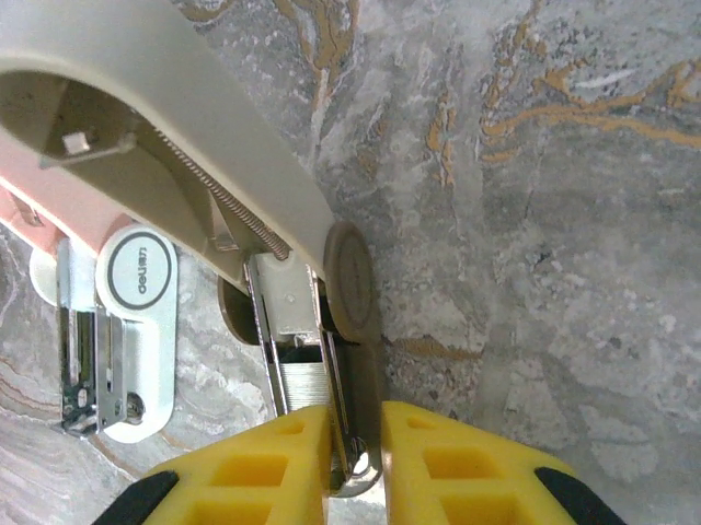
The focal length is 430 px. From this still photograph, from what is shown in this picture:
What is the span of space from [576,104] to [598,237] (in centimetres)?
2.8

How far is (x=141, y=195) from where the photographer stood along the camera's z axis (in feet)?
0.23

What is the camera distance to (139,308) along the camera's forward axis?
11.5 centimetres

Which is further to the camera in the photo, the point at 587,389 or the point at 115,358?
the point at 115,358

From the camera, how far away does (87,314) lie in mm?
115

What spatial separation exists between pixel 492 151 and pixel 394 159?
0.02 metres

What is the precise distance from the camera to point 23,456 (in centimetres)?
15.7

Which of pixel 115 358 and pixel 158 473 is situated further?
pixel 115 358

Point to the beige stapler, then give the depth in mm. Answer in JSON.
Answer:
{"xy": [252, 164], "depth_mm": 63}

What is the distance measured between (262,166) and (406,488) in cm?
5.2

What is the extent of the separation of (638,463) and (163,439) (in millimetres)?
127

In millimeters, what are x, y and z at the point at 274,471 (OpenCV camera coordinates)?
(-13, 35, 72)

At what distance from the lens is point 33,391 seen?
15.4 cm

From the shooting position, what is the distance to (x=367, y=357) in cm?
9.4

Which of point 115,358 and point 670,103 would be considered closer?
point 670,103

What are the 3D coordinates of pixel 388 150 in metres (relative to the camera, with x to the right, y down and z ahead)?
(0.009, -0.027, 0.104)

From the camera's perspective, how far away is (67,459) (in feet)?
0.49

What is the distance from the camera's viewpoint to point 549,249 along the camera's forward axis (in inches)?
3.62
